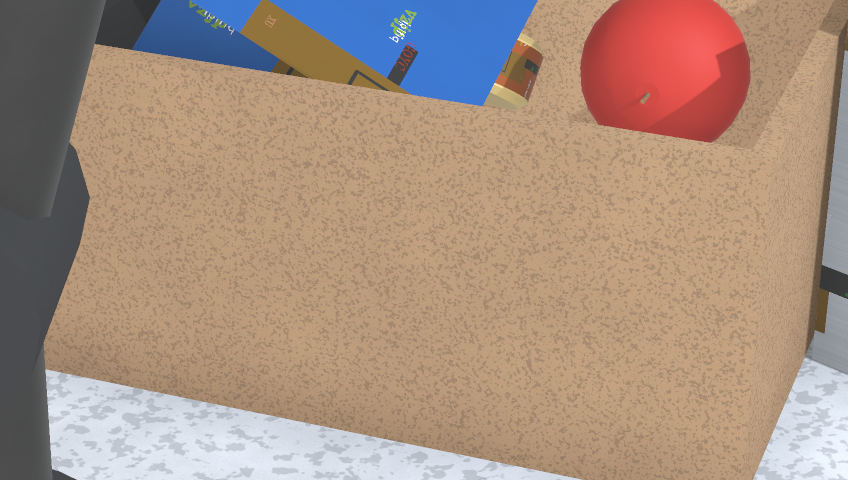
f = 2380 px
### Point column 511, row 369 and point column 395, row 400: distance?
[A] 6.1 cm
[B] 10.9 cm
[C] 19.2 cm
[D] 3.5 cm
A

### Compute the norm of the vector from point column 817, row 311 to point column 162, row 117.
[A] 33.3 cm
[B] 17.8 cm
A

### Depth estimate for point column 817, row 311, please.
[A] 244.2 cm
[B] 1097.5 cm
[C] 517.7 cm
[D] 115.2 cm
D

### depth check: point column 645, row 441 beyond point column 769, row 16?
[A] No
[B] Yes
A

### Quick one: depth of point column 395, row 400?
[A] 42.6 cm
[B] 67.9 cm
[C] 108.3 cm
[D] 172.5 cm
C

### how far away is point column 409, row 195 from the camera in this shot
[A] 202.6 cm
[B] 103.3 cm
[C] 144.6 cm
[D] 283.8 cm
B

### Has point column 511, row 369 got more than 200 cm of space between it and the camera?
[A] Yes
[B] No
B

### Could you estimate how far point column 162, row 117 is from the camera?
[A] 105.8 cm
[B] 190.4 cm
[C] 342.5 cm
[D] 616.1 cm
A

